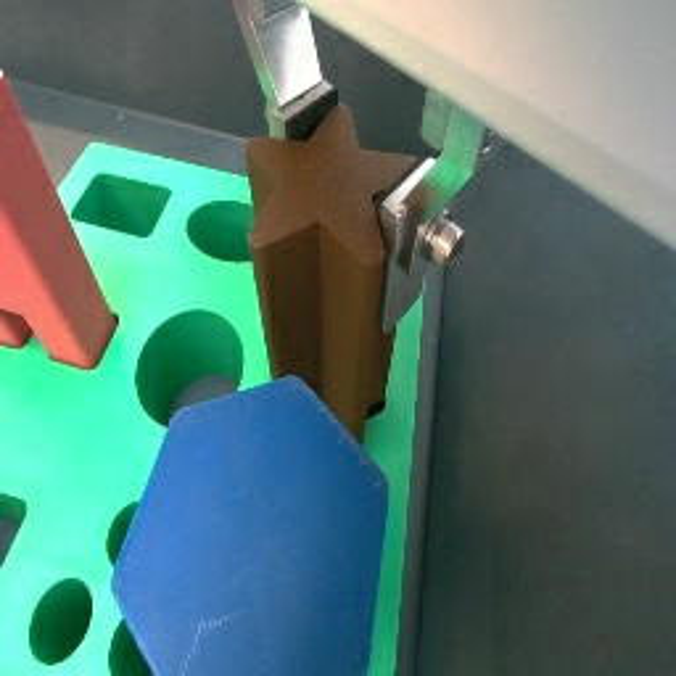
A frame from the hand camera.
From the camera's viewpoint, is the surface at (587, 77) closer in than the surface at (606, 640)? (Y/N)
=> Y
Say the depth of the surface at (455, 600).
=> 19.0 centimeters
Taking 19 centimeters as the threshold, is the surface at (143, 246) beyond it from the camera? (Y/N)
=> Y
